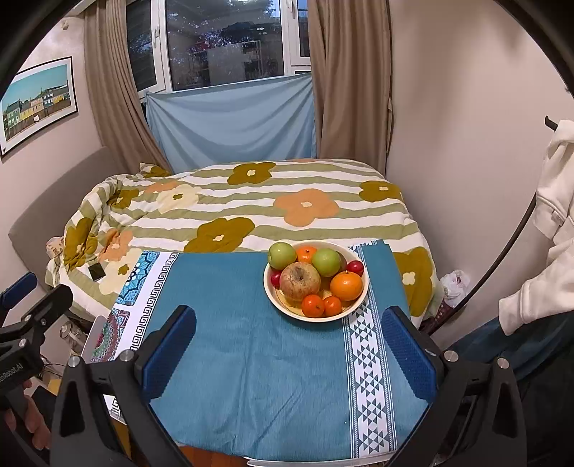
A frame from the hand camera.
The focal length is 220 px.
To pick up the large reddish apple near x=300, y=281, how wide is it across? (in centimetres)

7.0 centimetres.

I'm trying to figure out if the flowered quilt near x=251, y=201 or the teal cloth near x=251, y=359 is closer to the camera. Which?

The teal cloth.

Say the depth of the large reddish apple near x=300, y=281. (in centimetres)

36.9 centimetres.

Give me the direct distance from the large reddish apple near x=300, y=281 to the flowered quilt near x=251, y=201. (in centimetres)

73.7 centimetres.

